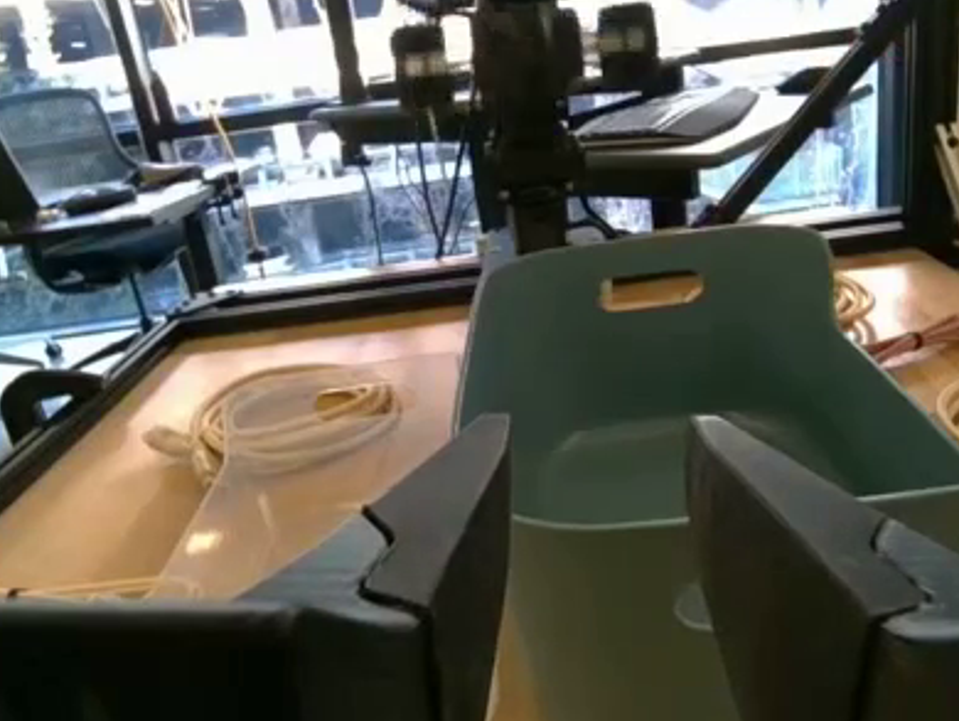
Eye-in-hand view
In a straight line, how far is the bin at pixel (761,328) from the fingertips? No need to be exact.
About 0.35 metres

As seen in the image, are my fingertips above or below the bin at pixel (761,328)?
Below

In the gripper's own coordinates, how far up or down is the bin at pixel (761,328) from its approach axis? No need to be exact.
Down by 0.10 metres

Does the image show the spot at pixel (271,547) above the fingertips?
No

